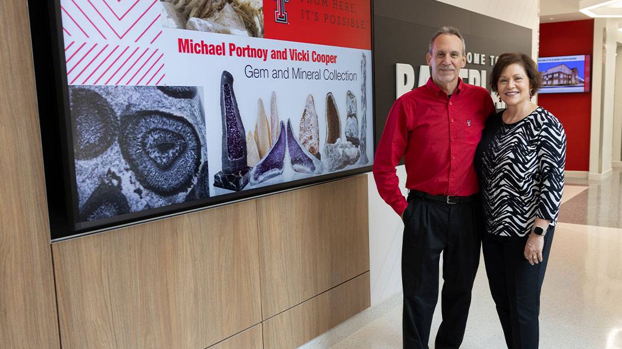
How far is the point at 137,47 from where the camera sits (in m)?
2.02

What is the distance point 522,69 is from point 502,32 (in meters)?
3.15

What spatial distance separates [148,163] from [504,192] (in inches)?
63.8

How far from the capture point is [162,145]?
2.12 m

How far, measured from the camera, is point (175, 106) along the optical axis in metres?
2.16

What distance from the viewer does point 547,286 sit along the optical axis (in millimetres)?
4205

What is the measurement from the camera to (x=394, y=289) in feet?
12.7

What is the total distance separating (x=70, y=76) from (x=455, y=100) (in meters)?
1.78

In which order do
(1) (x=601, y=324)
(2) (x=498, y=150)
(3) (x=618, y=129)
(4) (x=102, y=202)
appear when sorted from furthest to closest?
(3) (x=618, y=129), (1) (x=601, y=324), (2) (x=498, y=150), (4) (x=102, y=202)

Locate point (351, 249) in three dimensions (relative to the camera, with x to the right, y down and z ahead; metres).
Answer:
(0.26, 0.48, 3.32)

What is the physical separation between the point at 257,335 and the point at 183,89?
1.35m

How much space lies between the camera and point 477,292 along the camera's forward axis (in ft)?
13.5

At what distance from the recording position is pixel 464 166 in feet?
8.46

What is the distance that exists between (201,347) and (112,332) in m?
0.49

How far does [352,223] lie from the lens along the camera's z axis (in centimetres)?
331

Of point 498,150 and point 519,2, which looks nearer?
point 498,150

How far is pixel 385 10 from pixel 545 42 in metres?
8.26

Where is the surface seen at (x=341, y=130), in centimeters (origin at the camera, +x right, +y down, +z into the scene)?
(18, -27, 310)

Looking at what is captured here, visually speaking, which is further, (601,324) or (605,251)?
(605,251)

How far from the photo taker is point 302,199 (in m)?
2.92

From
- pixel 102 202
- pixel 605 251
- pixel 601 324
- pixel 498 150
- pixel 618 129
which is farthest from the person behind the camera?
pixel 618 129

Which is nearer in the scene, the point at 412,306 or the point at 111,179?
the point at 111,179

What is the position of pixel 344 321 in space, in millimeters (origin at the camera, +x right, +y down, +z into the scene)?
(216, 963, 3359)
